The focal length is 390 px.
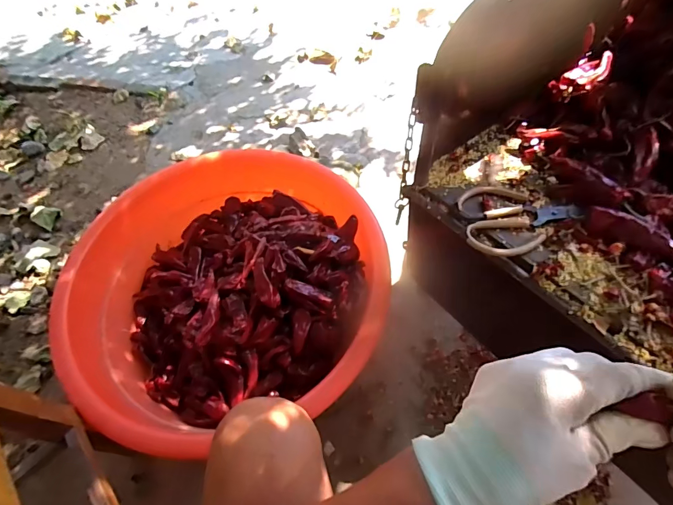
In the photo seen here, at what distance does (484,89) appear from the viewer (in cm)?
62.0

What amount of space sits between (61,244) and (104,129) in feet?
1.488

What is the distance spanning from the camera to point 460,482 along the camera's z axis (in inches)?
9.24

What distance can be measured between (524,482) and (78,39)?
214.4 cm

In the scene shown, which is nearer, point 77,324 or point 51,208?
point 77,324

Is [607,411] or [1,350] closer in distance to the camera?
[607,411]

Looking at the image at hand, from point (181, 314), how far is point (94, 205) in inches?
25.05

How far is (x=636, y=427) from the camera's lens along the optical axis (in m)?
0.237

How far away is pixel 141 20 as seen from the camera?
1754 millimetres

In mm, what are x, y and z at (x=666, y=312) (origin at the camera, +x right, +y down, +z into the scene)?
(334, 62, 424)

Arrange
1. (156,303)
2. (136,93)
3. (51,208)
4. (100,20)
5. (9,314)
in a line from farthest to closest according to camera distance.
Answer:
(100,20) → (136,93) → (51,208) → (9,314) → (156,303)

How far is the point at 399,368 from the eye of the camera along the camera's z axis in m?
0.789

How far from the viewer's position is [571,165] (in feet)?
1.749

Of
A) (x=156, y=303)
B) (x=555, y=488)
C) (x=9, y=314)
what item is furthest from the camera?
(x=9, y=314)

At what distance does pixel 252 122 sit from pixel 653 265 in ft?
3.763

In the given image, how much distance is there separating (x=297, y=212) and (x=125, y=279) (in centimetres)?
40.0

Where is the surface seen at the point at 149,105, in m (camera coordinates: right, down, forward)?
(-0.661, -0.517, 1.345)

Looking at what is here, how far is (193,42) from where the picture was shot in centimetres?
163.2

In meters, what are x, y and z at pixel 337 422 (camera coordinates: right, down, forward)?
(0.000, 0.324, 0.751)

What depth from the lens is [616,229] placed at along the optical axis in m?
0.481

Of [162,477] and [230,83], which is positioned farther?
[230,83]

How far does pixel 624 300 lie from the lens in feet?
1.435

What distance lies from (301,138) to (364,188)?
0.824 feet
